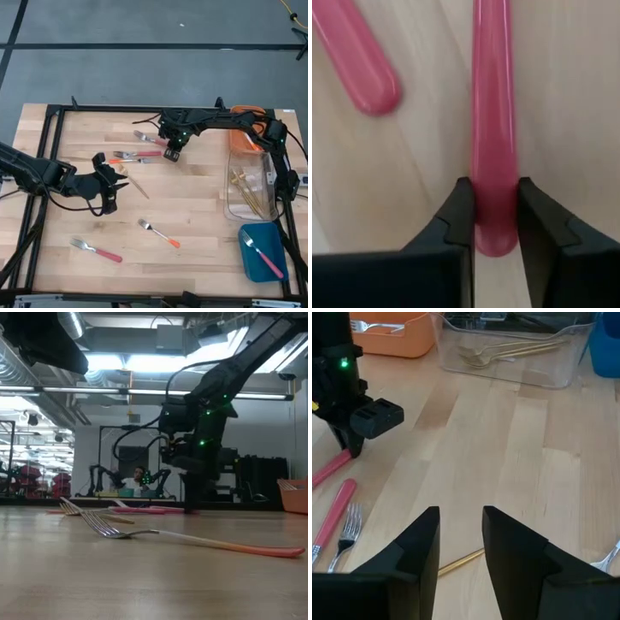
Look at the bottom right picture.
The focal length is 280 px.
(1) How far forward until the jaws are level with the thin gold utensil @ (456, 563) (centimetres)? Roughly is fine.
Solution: 14 cm
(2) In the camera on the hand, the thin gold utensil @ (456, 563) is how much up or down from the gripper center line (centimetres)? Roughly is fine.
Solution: 14 cm down
